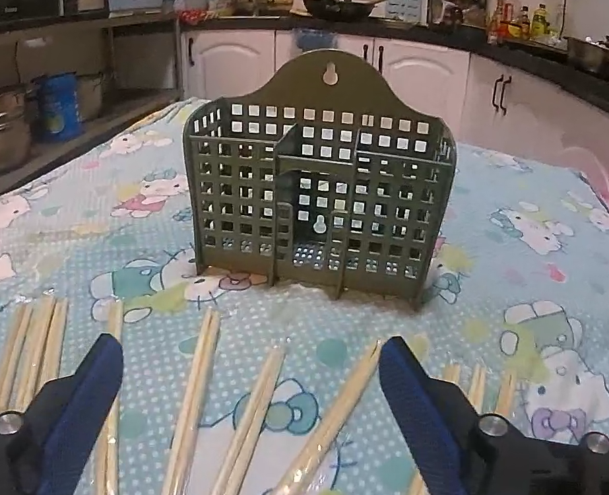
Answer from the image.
Question: Distance from the spot at pixel 74,261 to the spot at pixel 8,48, in mm?
Answer: The spot at pixel 74,261 lies at a distance from the spot at pixel 8,48 of about 1289mm.

Question: Distance from the spot at pixel 87,260 to the spot at pixel 201,294, in mm?
Answer: The spot at pixel 87,260 lies at a distance from the spot at pixel 201,294 of about 109mm.

Question: Distance from the spot at pixel 169,321 to the spot at pixel 353,41, in mm?
Answer: The spot at pixel 169,321 lies at a distance from the spot at pixel 353,41 of about 1540mm.

Question: Along the viewing direction, how far away is the spot at pixel 342,385, in mm?
Answer: The distance from the camera to the spot at pixel 342,385 comes out to 221mm.

Question: Estimate how far from the lens the spot at pixel 8,48 is. (Unit: mm)
Answer: From where the picture was taken, the spot at pixel 8,48 is about 996mm away.

